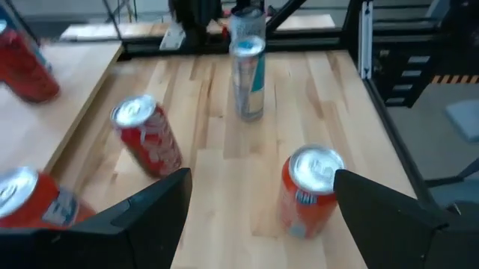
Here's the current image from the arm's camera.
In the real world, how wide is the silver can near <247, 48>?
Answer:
47 millimeters
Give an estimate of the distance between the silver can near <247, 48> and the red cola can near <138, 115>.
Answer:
179 millimeters
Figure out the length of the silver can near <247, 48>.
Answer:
140 millimeters
